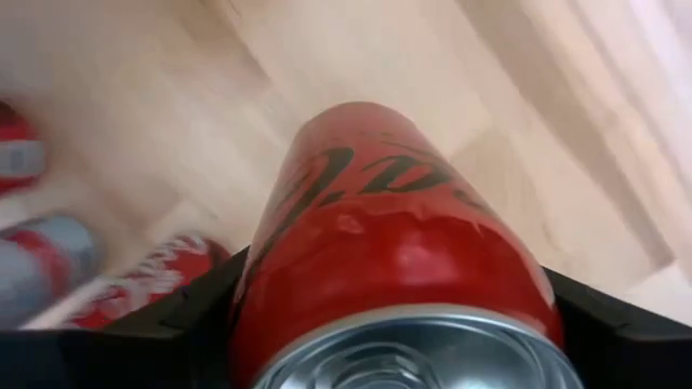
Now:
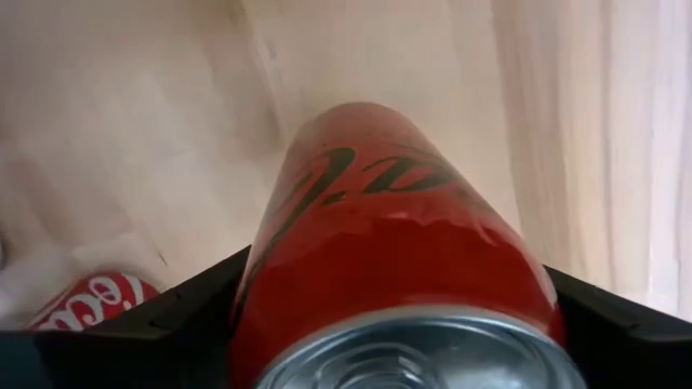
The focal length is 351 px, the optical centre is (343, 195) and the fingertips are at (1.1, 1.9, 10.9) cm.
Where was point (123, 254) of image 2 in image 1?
[184, 222]
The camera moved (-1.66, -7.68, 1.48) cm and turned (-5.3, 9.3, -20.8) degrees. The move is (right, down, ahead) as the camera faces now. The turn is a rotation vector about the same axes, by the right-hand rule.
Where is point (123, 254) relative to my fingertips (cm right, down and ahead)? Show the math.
Same point in image 1: (184, 222)
Lens distortion: small
With the camera's turn undone = (184, 222) rotated by (5.3, -9.3, 20.8) degrees = (116, 116)
Disparity in y = 116 - 254 = -138 px
Pixels from centre = 116 - 195 = -79 px
Depth = (focal length * move down - pixels from centre * move ahead) / disparity = (351 * (-7.68) - (-79) * 1.48) / (-138) = (-2695.68 - (-116.92)) / (-138) = -2578.76 / (-138) = 18.7 cm
Right of the camera = (x - centre x) * depth / focal length = (123 - 343) * 18.7 / 351 = -11.7 cm
Down from the camera = (y - centre y) * depth / focal length = (254 - 195) * 18.7 / 351 = 3.1 cm
From the fingertips = (right, down, depth) - fingertips = (-11.7, 3.1, 18.7) - (1.1, 1.9, 10.9) = (-12.8, 1.2, 7.8) cm
Between the fingers? no
